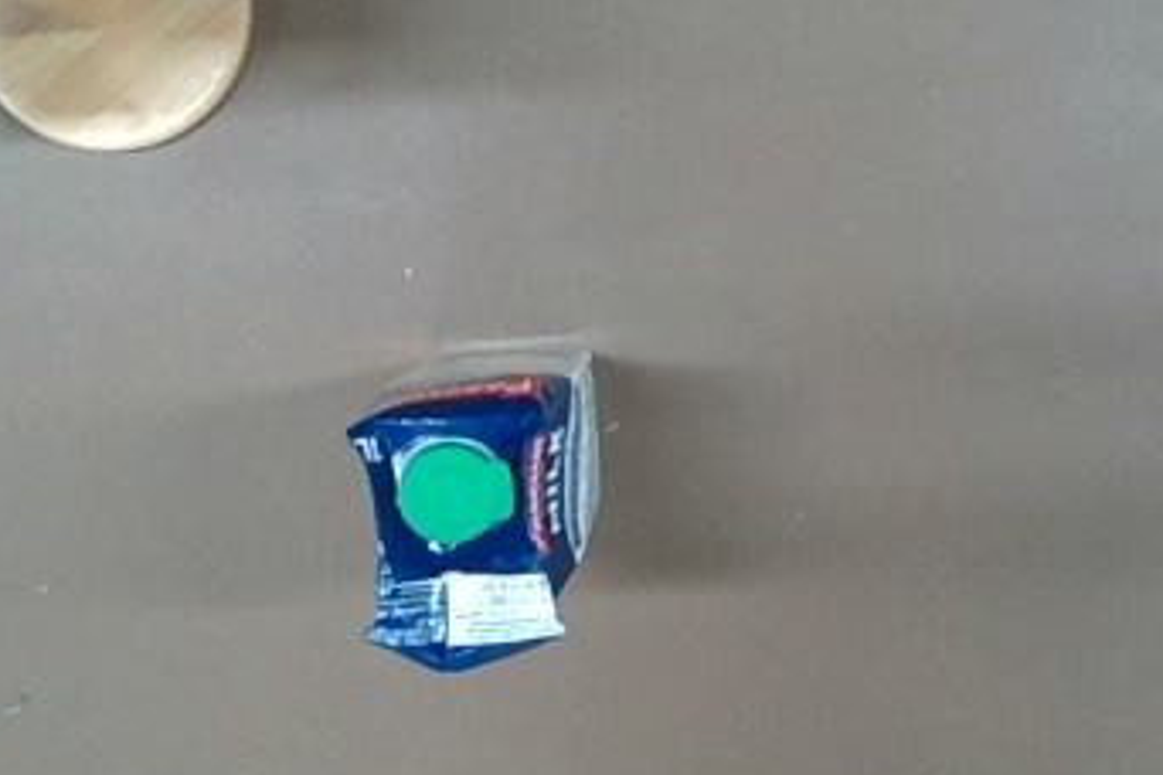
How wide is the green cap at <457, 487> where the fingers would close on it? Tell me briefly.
About 3.5 centimetres, judging by the image.

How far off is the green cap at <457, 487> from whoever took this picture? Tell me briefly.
About 40.4 centimetres from the camera.

